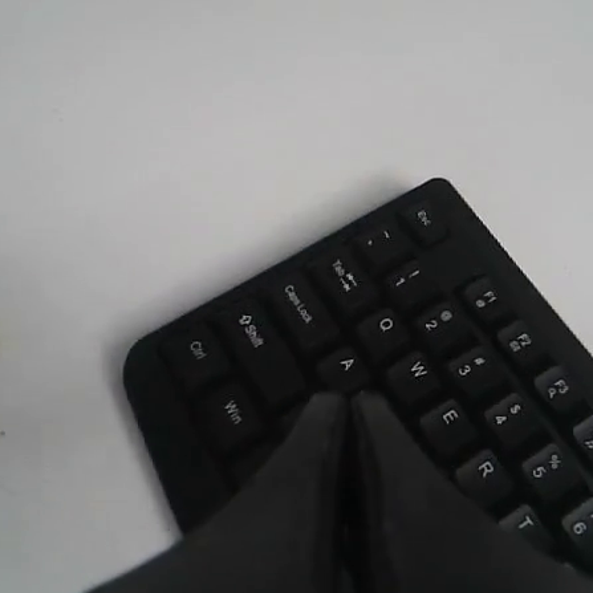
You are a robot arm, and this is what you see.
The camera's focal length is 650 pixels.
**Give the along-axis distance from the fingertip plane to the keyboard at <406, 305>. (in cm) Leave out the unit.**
11.1

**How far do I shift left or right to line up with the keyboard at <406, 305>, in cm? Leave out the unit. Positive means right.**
2.3

